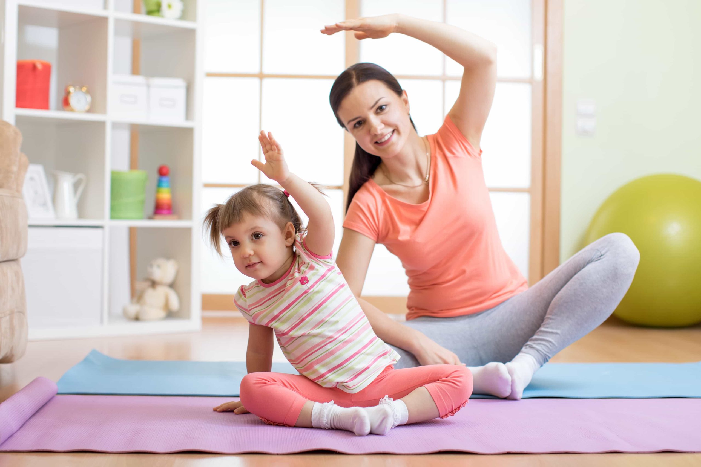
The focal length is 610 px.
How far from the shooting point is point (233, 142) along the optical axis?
2.96m

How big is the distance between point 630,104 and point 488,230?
5.90 ft

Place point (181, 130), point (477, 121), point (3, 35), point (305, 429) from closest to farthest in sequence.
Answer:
1. point (305, 429)
2. point (477, 121)
3. point (3, 35)
4. point (181, 130)

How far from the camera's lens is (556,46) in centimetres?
284

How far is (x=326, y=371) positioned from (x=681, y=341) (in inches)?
63.2

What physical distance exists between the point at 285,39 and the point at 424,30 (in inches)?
72.3

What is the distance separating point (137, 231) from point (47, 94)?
0.72 meters

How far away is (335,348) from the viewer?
107cm

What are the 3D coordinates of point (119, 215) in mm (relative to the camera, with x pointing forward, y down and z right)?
(2389, -70, -910)

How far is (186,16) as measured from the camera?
99.2 inches

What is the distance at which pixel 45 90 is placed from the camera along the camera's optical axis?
7.51 ft

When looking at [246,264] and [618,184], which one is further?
[618,184]

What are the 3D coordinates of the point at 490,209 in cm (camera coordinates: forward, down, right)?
(144, -6, 33)

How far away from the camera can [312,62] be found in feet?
9.66

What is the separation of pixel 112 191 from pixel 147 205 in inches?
15.1

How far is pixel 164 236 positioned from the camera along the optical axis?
104 inches

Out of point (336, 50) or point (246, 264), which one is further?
point (336, 50)

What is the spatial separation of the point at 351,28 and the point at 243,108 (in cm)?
190

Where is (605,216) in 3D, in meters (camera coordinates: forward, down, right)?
(2.55, -0.07, 1.07)

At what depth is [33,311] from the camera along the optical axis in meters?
2.15

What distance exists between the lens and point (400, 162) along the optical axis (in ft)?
4.68

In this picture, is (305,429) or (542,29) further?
(542,29)

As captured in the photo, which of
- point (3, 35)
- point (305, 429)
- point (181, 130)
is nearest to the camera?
point (305, 429)
